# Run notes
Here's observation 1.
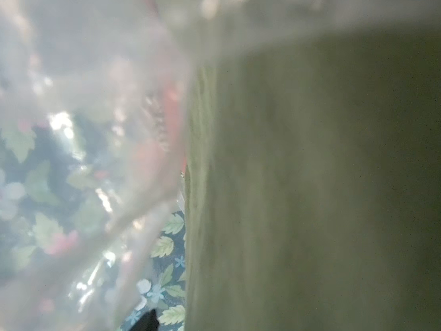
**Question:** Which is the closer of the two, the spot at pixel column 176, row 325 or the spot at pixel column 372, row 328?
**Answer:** The nearer one is the spot at pixel column 372, row 328.

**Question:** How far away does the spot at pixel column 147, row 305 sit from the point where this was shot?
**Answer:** Approximately 62.1 centimeters.

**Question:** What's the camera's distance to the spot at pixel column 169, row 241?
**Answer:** Approximately 61.0 centimeters.

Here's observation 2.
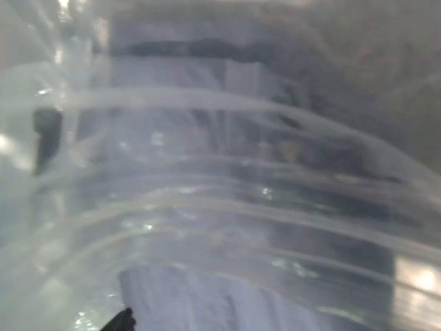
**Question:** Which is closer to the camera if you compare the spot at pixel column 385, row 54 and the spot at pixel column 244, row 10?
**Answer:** It's the spot at pixel column 385, row 54.

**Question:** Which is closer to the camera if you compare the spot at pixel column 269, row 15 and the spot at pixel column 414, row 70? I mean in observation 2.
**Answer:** The nearer one is the spot at pixel column 414, row 70.

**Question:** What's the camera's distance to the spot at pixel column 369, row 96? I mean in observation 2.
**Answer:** The spot at pixel column 369, row 96 sits about 9.8 centimeters away.

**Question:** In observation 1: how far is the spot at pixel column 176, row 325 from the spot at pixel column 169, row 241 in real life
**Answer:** Approximately 20.3 centimeters.

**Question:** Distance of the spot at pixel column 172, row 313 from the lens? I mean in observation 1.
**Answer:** About 63.7 centimeters from the camera.

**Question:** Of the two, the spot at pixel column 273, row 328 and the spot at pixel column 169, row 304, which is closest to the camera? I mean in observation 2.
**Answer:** The spot at pixel column 273, row 328 is nearer the lens.

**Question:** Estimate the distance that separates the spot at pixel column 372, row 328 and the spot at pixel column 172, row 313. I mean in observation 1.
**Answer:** 67.3 centimeters or so.

